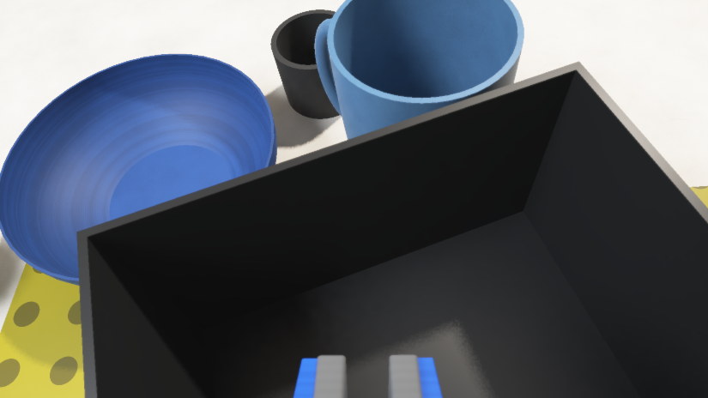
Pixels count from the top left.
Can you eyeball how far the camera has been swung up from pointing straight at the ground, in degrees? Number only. 32
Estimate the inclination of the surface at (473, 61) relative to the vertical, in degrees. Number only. 1
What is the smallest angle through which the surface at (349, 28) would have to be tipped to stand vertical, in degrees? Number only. 0
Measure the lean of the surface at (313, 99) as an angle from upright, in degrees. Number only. 1
